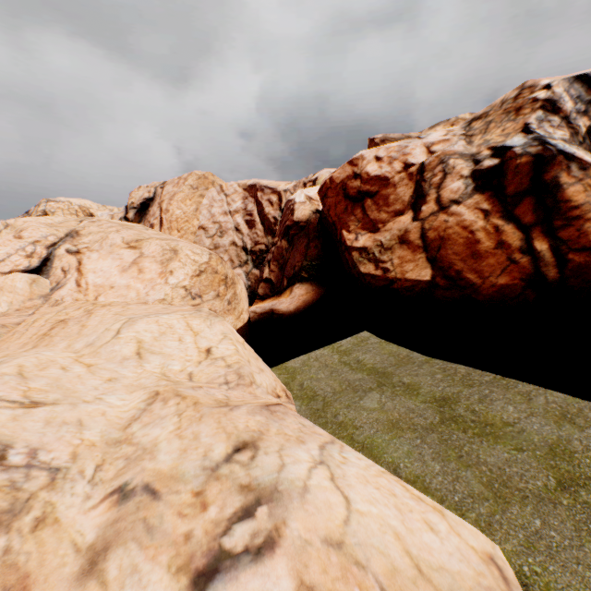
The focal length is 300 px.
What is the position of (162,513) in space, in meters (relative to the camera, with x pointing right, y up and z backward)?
(-1.99, -3.26, -4.41)

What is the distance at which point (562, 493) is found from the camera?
6172 millimetres

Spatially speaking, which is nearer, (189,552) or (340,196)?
(189,552)

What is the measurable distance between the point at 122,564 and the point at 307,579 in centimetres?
237

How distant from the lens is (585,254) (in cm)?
1786

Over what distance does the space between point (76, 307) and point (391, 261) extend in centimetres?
2079

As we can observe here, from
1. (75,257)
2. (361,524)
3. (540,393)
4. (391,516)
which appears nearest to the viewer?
(361,524)

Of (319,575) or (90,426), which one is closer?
(319,575)

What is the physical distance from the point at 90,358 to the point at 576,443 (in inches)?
545

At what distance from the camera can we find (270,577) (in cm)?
374

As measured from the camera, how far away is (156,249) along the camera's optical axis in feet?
69.6

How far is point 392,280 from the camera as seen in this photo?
2320cm

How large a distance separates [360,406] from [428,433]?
2.55 metres

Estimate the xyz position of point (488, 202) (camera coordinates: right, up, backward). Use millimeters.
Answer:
(13133, 6330, -20156)

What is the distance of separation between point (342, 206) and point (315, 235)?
5.72 m

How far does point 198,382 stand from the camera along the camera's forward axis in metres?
9.41

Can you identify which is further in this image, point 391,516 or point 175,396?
point 175,396

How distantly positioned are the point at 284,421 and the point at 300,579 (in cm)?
329

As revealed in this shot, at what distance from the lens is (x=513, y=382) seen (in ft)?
32.1

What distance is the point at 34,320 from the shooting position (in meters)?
13.7

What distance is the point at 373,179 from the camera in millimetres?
25469

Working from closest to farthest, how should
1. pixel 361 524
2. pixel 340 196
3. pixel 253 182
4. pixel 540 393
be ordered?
1. pixel 361 524
2. pixel 540 393
3. pixel 340 196
4. pixel 253 182

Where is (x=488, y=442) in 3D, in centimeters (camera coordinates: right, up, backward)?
(511, -391, -785)
